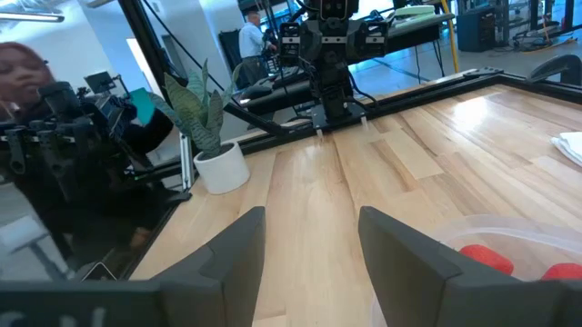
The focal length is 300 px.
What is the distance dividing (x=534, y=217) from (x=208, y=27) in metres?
5.72

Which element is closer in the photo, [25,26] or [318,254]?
[318,254]

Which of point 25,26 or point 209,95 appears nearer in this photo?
point 209,95

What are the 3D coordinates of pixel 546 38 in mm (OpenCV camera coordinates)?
(2917, -1425, 3302)

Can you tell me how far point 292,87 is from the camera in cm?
101.1

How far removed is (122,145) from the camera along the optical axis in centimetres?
76.1

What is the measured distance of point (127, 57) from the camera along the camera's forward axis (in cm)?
447.3

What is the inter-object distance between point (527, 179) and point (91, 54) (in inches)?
197.00

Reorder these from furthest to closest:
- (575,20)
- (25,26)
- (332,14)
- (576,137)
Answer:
(25,26)
(575,20)
(332,14)
(576,137)

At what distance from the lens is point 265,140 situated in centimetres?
73.1

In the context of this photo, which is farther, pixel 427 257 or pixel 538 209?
pixel 538 209

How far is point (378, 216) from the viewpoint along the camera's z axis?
0.09 meters

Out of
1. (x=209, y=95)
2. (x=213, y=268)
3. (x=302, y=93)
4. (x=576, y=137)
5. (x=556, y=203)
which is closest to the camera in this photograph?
(x=213, y=268)

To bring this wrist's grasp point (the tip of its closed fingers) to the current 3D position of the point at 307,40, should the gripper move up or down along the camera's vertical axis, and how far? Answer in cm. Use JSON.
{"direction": "up", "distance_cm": 22.5}

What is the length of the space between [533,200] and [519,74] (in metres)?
0.43

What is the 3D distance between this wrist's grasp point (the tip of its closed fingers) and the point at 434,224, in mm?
270

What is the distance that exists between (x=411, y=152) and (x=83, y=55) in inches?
190.42

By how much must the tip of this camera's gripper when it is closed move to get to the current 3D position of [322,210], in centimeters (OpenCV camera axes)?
(3.8, 4.7, 31.4)

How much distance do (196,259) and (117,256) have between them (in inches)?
18.92

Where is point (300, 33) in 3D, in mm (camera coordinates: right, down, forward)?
(20, -222, 496)

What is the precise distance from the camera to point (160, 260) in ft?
1.43

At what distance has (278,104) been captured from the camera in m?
1.01

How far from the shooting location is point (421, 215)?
347 millimetres

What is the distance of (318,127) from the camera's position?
69.0 centimetres

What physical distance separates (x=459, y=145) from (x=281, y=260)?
33.2 centimetres

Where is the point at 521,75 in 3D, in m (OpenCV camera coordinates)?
(0.479, -0.182, 0.599)

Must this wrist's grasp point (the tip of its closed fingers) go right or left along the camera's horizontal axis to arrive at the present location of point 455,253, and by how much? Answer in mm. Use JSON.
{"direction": "right", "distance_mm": 29}
